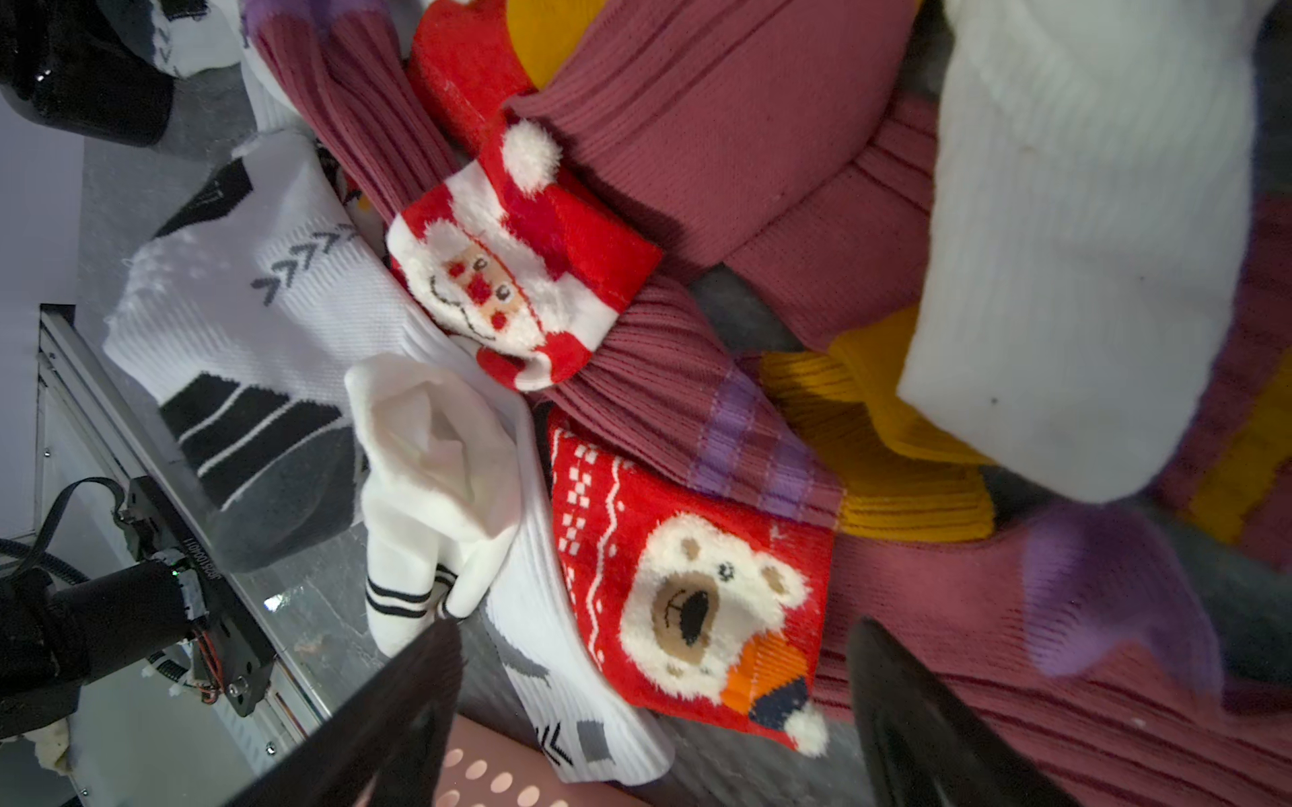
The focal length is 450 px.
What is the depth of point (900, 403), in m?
0.108
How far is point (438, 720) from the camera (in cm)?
8.9
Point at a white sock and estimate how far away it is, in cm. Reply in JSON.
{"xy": [441, 489], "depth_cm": 14.2}
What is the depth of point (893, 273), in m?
0.127
